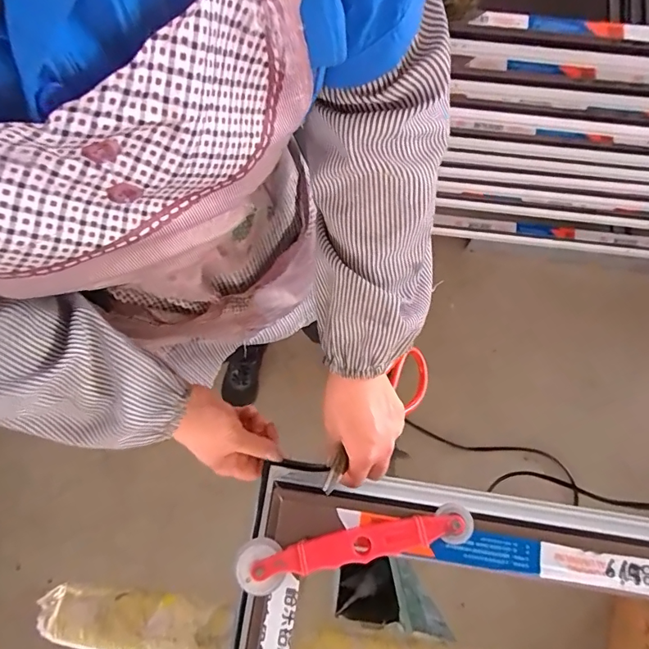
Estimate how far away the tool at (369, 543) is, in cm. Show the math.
Edges: (234, 573), (469, 512)
True size across the view ≈ 20.8 cm
Size in the image = sqrt((469 - 234)^2 + (573 - 512)^2) = 243 px
Focal length ≈ 460 px
Depth = focal length * true size / size in the image = 460 * 20.8 / 243 = 39.4 cm
